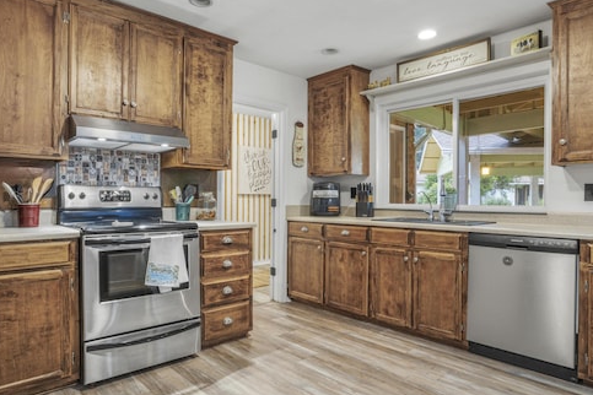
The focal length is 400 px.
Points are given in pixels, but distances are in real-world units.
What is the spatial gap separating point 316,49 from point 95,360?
3043mm

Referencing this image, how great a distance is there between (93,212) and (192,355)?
124 centimetres

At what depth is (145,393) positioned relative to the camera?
2186 millimetres

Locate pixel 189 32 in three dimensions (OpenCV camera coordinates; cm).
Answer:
(-85, -130, 311)

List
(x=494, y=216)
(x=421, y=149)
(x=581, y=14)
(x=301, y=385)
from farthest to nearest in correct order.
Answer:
1. (x=421, y=149)
2. (x=494, y=216)
3. (x=581, y=14)
4. (x=301, y=385)

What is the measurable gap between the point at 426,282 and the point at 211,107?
2.22 metres

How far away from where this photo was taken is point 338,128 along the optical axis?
4245 mm

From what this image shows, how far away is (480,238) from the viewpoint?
2.88 m

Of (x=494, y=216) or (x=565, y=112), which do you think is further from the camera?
(x=494, y=216)

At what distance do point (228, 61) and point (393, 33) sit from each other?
1.38 m

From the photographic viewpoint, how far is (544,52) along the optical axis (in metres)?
3.03

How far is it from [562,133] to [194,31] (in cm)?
278

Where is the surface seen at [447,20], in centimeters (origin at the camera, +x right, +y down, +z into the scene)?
(113, -133, 312)

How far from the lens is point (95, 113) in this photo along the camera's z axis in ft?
8.62

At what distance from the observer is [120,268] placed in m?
2.37

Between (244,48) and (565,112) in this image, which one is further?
(244,48)

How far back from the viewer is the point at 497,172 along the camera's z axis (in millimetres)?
3542

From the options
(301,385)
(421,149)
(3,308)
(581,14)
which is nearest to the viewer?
(3,308)

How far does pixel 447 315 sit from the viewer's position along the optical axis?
3028mm

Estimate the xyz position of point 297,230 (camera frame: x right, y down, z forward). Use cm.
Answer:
(0, 35, 419)

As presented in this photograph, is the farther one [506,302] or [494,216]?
[494,216]

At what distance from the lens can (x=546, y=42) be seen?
3.17m

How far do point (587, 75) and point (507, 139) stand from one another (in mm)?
819
